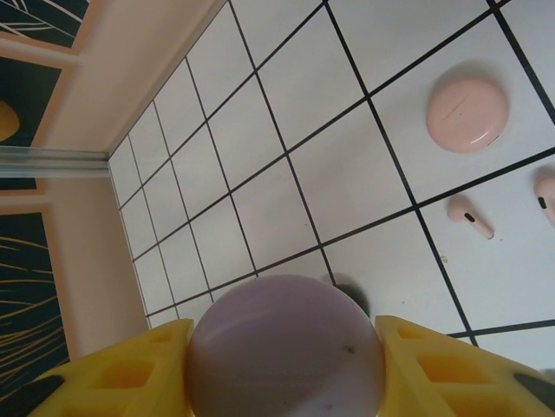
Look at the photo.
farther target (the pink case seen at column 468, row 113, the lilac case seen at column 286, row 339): pink case
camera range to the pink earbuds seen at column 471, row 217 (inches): 9
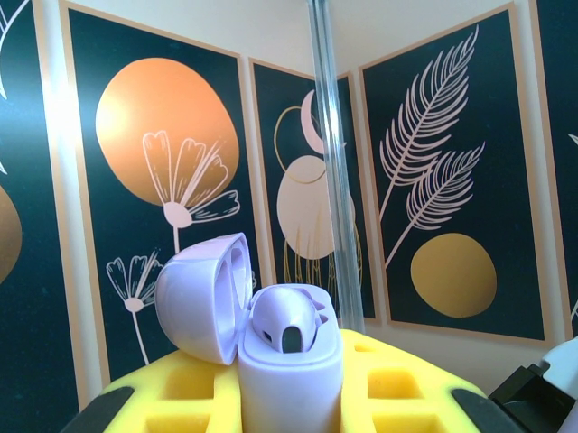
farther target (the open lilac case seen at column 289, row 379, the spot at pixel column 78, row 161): spot at pixel column 78, row 161
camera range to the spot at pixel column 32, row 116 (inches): 19
